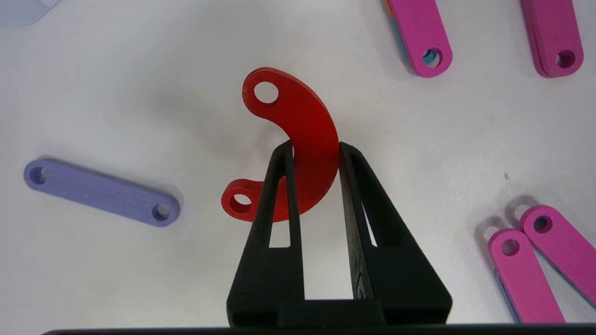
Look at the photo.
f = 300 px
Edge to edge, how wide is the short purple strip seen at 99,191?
2.0 centimeters.

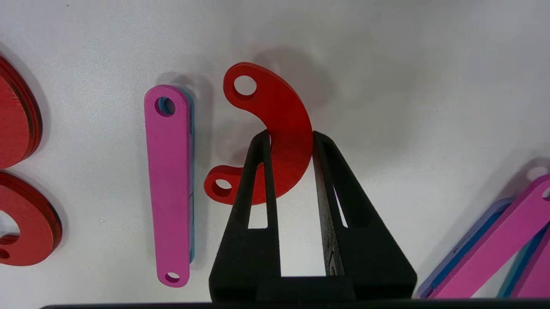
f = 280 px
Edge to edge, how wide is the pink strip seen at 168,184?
2.1 centimeters.

